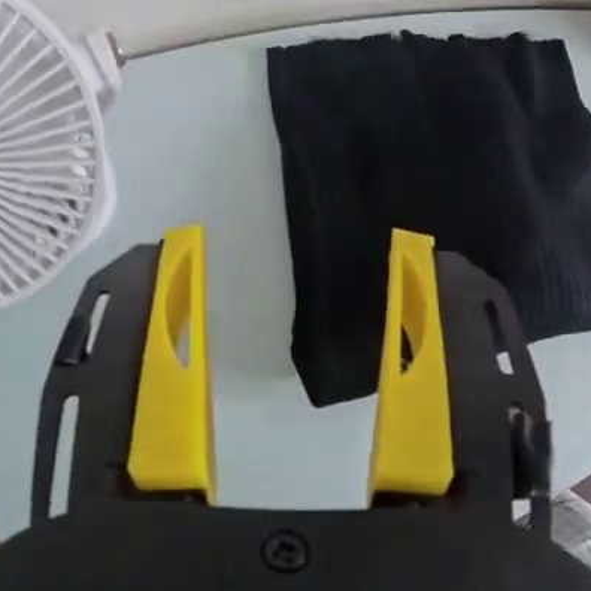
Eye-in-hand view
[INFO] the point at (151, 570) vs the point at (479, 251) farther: The point at (479, 251).
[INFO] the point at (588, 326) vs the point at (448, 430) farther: The point at (588, 326).
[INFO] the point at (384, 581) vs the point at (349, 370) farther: The point at (349, 370).
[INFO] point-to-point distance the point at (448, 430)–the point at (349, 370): 0.286 m.
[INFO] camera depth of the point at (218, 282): 0.368 m.
